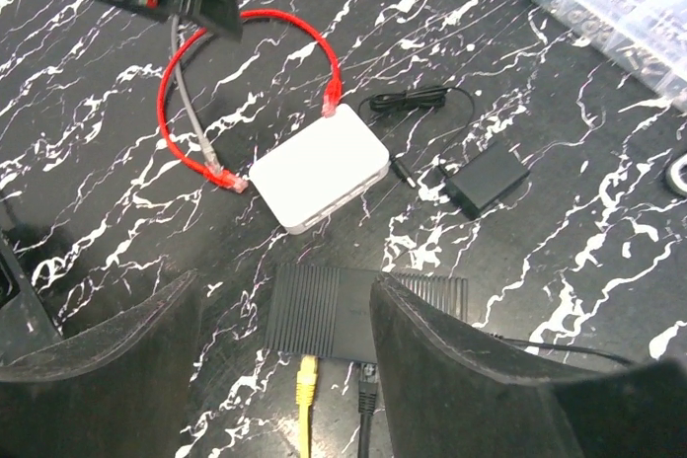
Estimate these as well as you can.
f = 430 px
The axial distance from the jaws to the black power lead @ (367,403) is 1.6 cm.
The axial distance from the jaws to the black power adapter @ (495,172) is 15.0 cm.
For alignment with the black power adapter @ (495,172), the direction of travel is right.
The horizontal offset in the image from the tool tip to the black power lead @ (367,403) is 6.3 cm right.
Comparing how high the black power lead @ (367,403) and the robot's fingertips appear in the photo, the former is lower.
